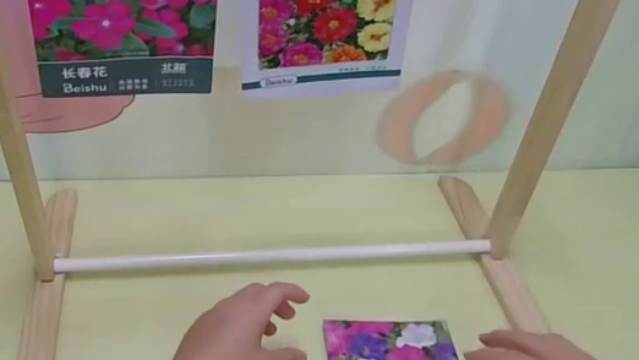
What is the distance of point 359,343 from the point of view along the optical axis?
1.968 ft

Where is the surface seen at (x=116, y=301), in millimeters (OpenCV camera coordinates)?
(-183, 121, 598)

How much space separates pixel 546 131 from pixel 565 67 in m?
0.070

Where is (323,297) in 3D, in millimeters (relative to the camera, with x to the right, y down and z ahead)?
(2, 117, 625)

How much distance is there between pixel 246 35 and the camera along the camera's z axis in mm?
419

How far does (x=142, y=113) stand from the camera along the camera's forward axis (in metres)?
0.673

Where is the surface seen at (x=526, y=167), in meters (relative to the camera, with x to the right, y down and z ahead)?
(0.175, -0.014, 0.590)

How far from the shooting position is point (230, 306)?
485mm

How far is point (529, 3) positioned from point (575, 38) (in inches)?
5.62

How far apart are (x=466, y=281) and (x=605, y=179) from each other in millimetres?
262

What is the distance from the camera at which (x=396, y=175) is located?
774 mm

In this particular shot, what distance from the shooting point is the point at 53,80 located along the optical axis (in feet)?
1.312

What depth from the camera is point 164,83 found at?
423 millimetres

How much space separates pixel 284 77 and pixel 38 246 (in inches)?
10.71

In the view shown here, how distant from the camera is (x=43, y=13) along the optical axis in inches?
14.10

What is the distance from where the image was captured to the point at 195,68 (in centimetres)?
42.6
